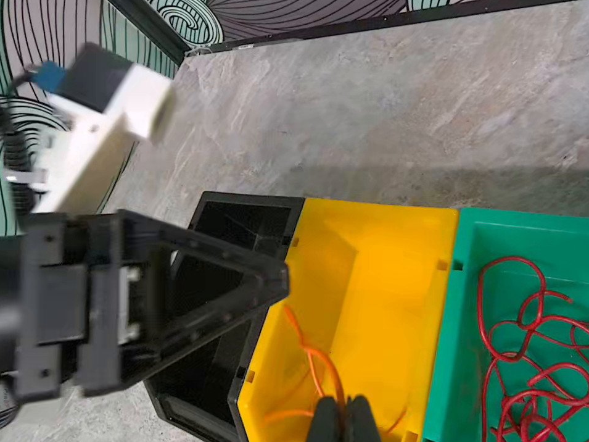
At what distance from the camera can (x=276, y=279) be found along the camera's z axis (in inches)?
8.03

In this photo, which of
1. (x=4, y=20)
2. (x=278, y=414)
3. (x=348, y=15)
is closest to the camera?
(x=278, y=414)

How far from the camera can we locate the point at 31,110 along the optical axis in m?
0.626

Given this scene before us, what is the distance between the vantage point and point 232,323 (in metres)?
0.197

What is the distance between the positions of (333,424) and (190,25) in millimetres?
729

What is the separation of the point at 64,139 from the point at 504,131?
1.039ft

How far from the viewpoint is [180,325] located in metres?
0.192

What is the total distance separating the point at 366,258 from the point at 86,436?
347 mm

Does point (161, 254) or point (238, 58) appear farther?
point (238, 58)

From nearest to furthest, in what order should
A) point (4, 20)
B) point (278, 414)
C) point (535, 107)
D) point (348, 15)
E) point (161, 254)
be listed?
1. point (161, 254)
2. point (278, 414)
3. point (535, 107)
4. point (348, 15)
5. point (4, 20)

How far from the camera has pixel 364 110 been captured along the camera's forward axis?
1.427ft

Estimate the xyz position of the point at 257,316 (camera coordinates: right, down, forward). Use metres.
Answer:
(-0.023, 0.062, 0.304)

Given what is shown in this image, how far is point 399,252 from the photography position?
1.081 feet

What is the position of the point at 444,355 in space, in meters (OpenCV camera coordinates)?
(0.081, 0.066, 0.221)

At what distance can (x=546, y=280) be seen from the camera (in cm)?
26.3

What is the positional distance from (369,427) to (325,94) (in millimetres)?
436

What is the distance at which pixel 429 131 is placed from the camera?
0.377 m

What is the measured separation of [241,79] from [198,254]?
0.435 metres

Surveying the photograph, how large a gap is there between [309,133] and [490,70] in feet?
0.658

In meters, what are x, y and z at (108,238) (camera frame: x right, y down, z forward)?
(-0.078, 0.006, 0.191)

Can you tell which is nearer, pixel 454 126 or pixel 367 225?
pixel 367 225

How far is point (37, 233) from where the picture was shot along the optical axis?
6.70 inches

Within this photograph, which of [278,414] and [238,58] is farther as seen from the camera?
[238,58]
